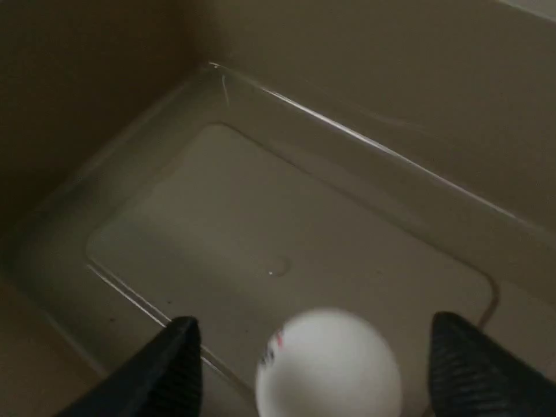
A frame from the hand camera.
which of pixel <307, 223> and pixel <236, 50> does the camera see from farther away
Pixel <236, 50>

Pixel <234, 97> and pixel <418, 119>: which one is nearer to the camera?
Pixel <418, 119>

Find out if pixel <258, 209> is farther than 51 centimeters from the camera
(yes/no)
No

